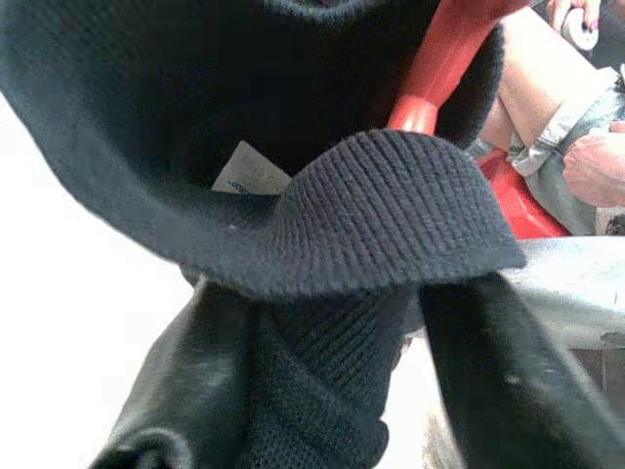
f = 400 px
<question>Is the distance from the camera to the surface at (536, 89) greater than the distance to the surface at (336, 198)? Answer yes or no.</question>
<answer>yes</answer>
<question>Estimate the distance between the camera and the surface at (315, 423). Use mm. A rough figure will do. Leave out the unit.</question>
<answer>64</answer>
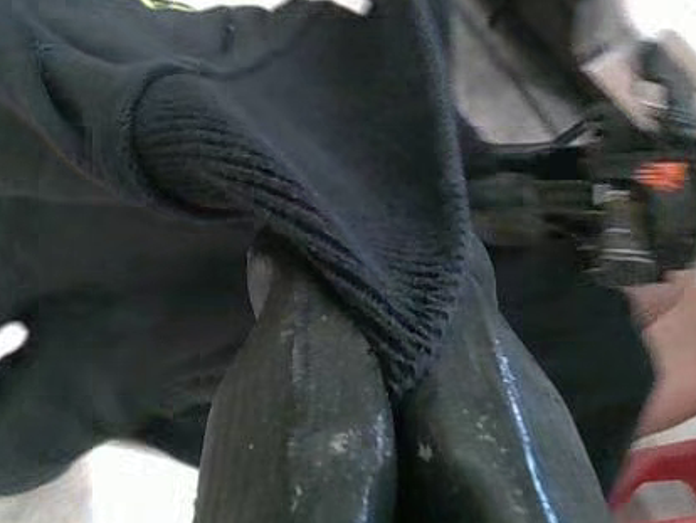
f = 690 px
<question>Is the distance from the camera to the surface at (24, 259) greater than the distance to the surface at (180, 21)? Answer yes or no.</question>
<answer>yes</answer>
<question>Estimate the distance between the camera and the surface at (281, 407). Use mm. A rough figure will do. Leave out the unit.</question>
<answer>57</answer>
